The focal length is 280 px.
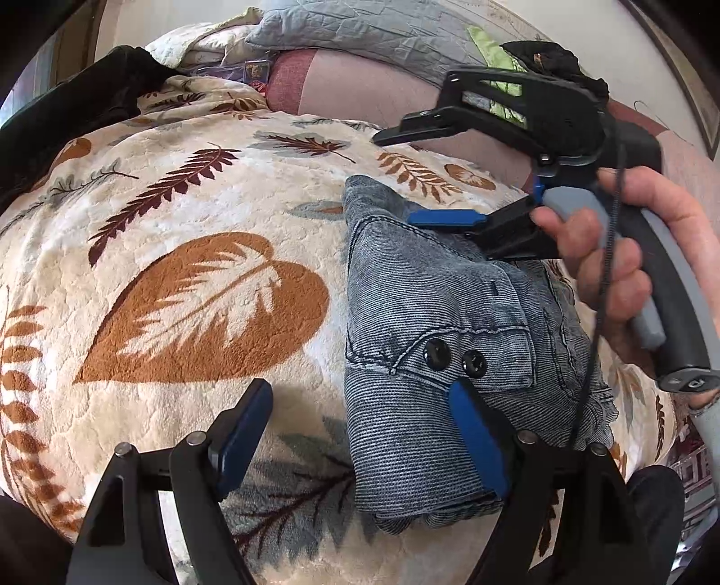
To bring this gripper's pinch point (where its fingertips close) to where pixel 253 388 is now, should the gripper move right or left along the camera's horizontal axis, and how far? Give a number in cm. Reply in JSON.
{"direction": "left", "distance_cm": 4.2}

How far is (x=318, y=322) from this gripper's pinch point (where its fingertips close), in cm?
4.5

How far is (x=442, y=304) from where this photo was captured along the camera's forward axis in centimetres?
12.7

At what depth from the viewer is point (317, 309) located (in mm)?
164

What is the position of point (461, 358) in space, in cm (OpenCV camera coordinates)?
(4.6, 2.2, 11.7)

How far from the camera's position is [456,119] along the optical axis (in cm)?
12.4

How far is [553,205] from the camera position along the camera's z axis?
109 mm

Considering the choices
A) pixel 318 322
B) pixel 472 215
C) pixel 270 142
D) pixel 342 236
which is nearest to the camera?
pixel 318 322

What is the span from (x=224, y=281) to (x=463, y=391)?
14.3 cm

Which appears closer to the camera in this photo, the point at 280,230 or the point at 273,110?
the point at 280,230

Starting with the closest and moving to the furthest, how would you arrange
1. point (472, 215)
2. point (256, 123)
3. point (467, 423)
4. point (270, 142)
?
point (467, 423) → point (472, 215) → point (270, 142) → point (256, 123)

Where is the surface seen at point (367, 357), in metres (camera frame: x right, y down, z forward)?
(0.004, 0.020, 0.117)

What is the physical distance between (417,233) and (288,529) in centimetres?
18.0

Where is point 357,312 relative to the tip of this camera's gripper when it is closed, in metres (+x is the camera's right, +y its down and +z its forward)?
(0.000, -0.033, 0.005)

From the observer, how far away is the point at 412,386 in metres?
0.105

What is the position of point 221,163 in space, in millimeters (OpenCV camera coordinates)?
(-152, -162, 247)

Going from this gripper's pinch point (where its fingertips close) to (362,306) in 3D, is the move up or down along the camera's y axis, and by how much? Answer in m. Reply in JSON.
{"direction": "up", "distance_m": 0.036}

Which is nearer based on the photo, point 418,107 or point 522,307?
point 522,307

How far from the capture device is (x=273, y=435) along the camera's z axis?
0.359 ft

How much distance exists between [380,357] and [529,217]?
0.133 meters

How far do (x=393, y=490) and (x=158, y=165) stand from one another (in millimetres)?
344

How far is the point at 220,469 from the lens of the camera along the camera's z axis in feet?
0.197

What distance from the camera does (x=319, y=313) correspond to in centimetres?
16.3

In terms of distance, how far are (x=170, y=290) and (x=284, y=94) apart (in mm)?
580

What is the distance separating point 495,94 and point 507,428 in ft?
0.520

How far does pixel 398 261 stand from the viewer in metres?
0.144

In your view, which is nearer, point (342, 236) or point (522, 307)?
point (522, 307)
